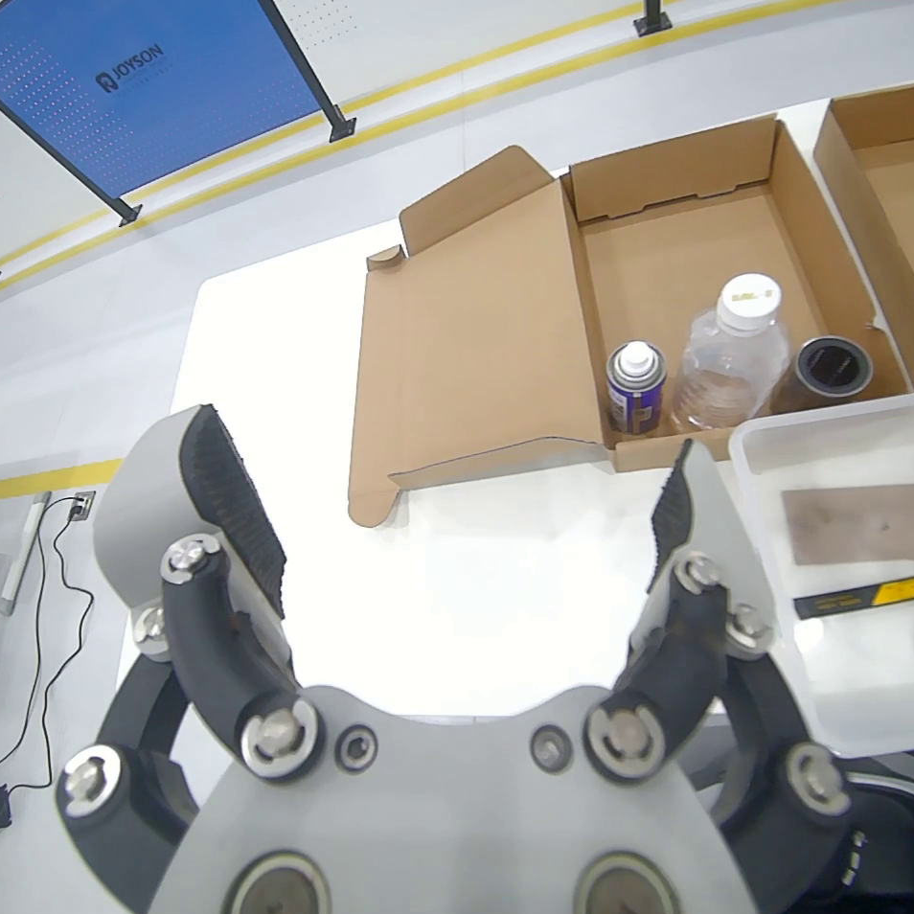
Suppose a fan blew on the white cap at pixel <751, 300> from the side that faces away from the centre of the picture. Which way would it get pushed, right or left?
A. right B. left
B
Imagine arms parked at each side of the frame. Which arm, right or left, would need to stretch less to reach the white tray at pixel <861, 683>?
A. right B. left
A
